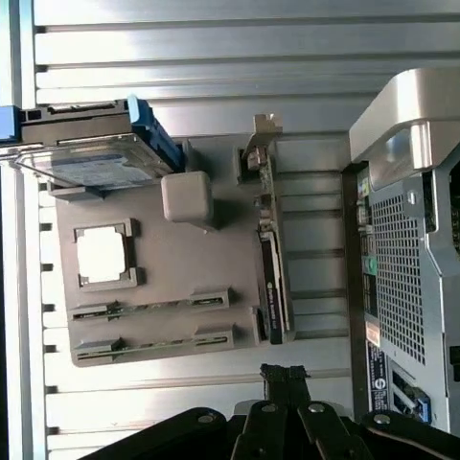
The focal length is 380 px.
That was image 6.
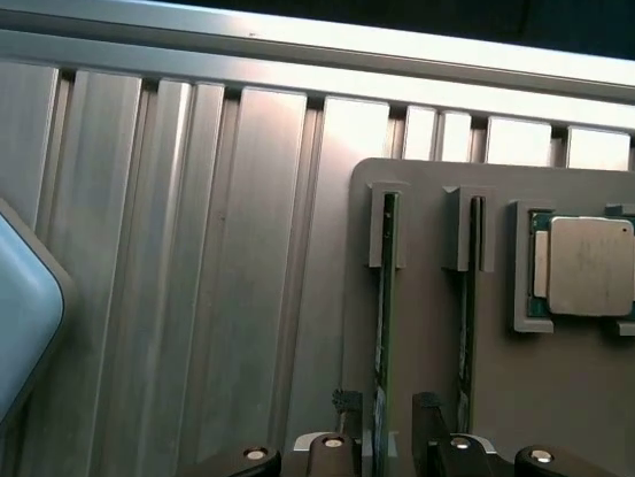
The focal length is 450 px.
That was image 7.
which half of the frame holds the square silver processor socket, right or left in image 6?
left

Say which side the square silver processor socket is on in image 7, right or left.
right

